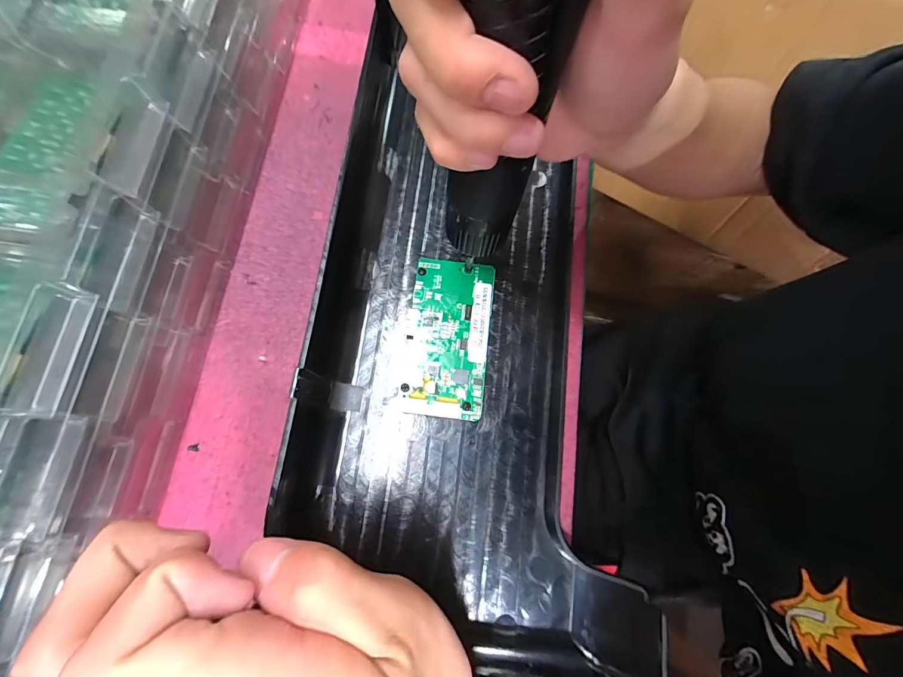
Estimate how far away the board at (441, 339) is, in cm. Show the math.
Endpoints: (453, 261), (437, 417)
Actual size: about 9.3 cm
Apparent size = sqrt((453 - 437)^2 + (417 - 261)^2) = 157 px
Focal length: about 410 px
Depth = focal length * actual size / apparent size = 410 * 9.3 / 157 = 24.3 cm
